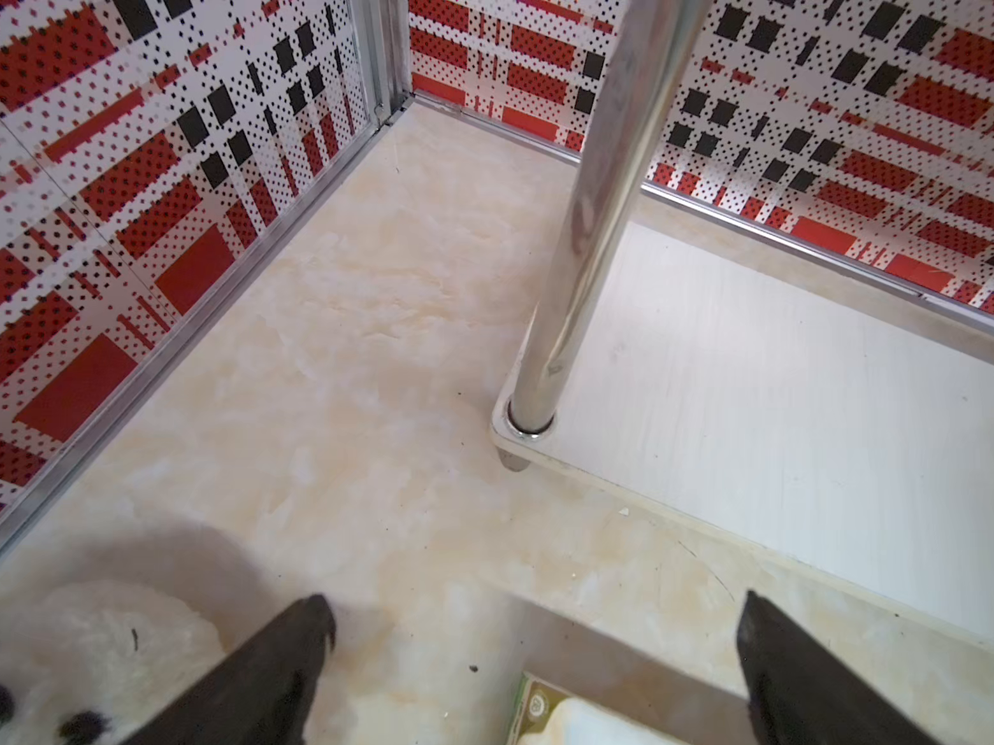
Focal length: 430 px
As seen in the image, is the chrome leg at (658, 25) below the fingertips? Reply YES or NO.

NO.

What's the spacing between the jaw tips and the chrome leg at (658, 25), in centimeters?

From the fingertips, the distance to the chrome leg at (658, 25) comes to 11.7 centimeters.

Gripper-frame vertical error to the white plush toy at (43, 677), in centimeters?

The gripper's vertical error to the white plush toy at (43, 677), expressed in its own frame, is 7.1 centimeters down.

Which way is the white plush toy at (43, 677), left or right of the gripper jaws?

To bring the tool in line with the white plush toy at (43, 677), nudge it left.

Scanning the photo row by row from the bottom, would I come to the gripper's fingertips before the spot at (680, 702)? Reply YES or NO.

NO.

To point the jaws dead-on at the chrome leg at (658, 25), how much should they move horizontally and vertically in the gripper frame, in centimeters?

The in-plane displacement from the gripper axis to the chrome leg at (658, 25) amounts to 2.5 centimeters right and 10.7 centimeters up.

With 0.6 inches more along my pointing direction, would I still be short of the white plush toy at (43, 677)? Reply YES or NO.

YES

